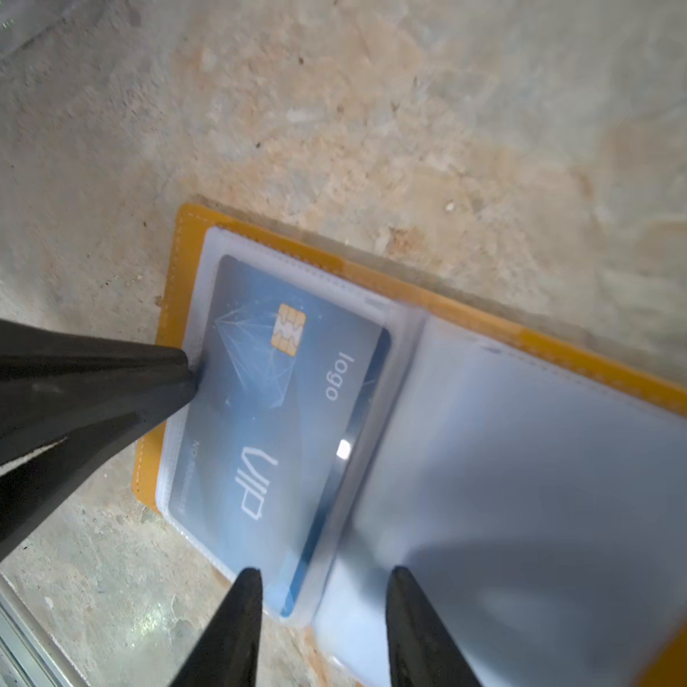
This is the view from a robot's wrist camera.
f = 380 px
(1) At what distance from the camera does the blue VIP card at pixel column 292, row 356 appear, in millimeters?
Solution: Around 100 millimeters.
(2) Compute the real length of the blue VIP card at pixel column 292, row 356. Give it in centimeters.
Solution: Somewhere around 8.3 centimeters.
